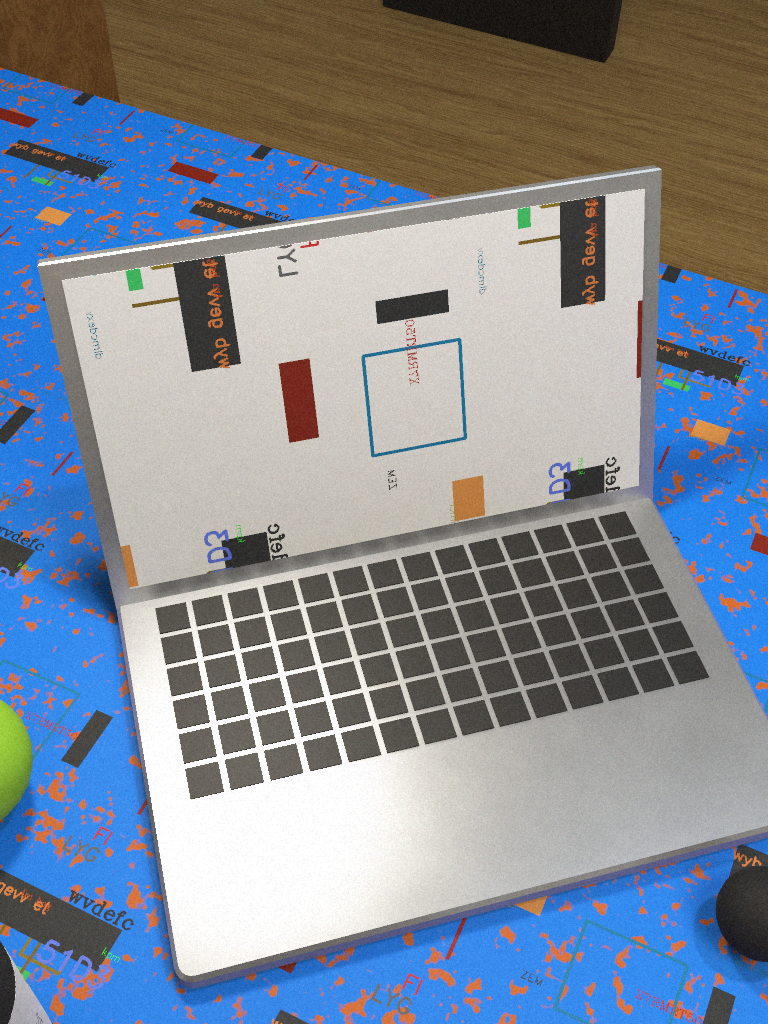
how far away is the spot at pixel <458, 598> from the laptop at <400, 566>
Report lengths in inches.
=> 1.5
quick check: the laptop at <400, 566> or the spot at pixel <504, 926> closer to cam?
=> spot at pixel <504, 926>
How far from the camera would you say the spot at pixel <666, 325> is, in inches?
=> 31.4
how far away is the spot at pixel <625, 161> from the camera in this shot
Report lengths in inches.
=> 79.2
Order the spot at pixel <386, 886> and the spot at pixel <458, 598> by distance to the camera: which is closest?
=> spot at pixel <386, 886>
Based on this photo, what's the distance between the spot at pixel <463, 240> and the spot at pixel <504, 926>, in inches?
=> 12.6
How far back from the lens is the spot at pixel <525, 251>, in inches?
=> 23.7
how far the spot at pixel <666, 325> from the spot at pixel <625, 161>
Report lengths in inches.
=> 51.7
